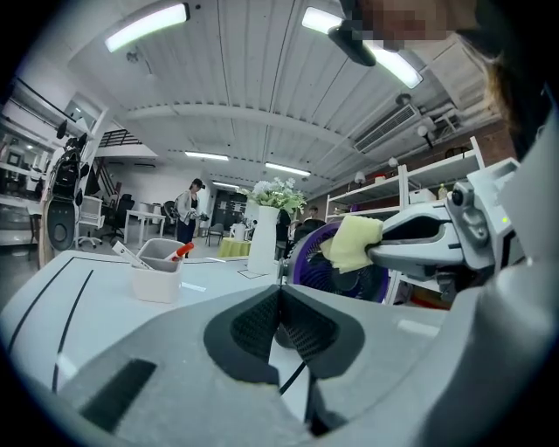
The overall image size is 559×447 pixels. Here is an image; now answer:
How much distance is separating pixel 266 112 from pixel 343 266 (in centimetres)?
259.5

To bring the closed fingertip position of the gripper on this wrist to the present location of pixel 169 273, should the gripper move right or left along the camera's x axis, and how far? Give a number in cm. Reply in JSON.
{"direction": "left", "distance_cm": 19.7}

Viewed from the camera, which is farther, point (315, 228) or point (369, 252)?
point (315, 228)

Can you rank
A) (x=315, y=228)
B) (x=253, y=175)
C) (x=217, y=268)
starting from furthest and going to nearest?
(x=253, y=175)
(x=315, y=228)
(x=217, y=268)

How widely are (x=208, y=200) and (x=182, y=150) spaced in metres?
1.918

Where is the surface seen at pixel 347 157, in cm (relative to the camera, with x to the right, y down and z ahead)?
(161.6, -150.0, 279.0)

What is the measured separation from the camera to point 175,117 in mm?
1900

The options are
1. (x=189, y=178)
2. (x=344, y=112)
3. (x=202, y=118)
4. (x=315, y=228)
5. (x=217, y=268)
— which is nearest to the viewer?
(x=217, y=268)

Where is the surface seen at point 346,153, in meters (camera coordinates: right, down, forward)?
(1.514, -1.523, 2.630)

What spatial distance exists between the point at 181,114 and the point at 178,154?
230.5 centimetres

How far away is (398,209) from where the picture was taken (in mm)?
1368

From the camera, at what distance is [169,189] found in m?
3.639

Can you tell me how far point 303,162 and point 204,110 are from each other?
2649mm

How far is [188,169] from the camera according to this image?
12.693 ft

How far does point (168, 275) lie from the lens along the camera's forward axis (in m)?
0.176

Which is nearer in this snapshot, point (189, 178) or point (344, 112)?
point (344, 112)

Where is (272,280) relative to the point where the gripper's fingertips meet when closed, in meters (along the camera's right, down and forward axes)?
(-0.030, 0.147, 0.303)

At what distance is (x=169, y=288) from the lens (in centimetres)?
17.7

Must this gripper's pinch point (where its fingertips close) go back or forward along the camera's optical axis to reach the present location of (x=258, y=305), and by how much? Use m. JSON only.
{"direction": "back", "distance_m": 0.029}

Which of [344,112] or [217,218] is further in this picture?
[217,218]

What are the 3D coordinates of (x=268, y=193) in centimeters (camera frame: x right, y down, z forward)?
(-3.8, -9.1, 44.4)

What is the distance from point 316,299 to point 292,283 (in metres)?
0.068

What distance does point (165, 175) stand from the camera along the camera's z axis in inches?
143.01

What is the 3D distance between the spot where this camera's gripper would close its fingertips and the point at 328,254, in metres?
0.079

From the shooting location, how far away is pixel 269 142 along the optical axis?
2.802 meters

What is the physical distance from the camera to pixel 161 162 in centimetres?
354.3

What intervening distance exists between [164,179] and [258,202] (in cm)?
520.6
